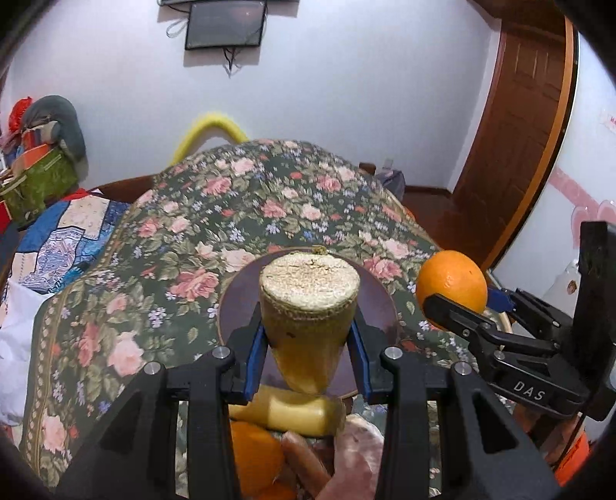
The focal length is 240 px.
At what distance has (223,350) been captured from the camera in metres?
0.07

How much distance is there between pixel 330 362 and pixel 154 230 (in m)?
0.41

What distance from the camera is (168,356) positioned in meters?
0.18

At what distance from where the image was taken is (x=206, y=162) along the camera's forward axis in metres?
0.51

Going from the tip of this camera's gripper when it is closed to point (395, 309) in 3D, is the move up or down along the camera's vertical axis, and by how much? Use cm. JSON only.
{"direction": "down", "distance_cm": 3.6}

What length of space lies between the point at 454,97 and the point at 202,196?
6.621 ft

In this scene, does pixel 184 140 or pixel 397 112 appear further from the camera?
pixel 397 112

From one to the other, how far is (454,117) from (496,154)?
48.1 cm

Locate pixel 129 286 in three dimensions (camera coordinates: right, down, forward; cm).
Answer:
(-21.7, 4.6, 22.4)

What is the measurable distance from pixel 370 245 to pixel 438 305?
25.0 cm

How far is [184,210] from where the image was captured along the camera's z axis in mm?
417

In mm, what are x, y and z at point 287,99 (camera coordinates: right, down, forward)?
(-125, -864, 1173)

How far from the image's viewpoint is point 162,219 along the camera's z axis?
0.40 metres

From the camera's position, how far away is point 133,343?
17.7 cm

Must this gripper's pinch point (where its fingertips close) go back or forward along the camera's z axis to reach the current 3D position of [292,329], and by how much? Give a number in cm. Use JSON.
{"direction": "back", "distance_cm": 4.8}

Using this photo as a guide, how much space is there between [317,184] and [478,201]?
1.95 meters

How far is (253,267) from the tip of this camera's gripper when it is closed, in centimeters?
16.9

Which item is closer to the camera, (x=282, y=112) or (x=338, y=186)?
(x=338, y=186)

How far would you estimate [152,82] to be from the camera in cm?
82.6

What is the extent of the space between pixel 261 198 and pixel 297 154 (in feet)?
0.71

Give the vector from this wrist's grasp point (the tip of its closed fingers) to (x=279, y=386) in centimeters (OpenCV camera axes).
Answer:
(-2.6, 8.8, 5.4)

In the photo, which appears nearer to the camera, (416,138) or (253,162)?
(253,162)

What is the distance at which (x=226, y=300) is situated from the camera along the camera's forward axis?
0.796 feet

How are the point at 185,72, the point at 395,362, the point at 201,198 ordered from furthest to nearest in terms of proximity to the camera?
the point at 185,72
the point at 201,198
the point at 395,362

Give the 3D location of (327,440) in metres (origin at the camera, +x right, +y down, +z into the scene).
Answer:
(0.017, 0.167, 0.156)

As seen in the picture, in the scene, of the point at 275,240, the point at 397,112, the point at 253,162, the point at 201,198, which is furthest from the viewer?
the point at 397,112

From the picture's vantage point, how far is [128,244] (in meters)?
0.35
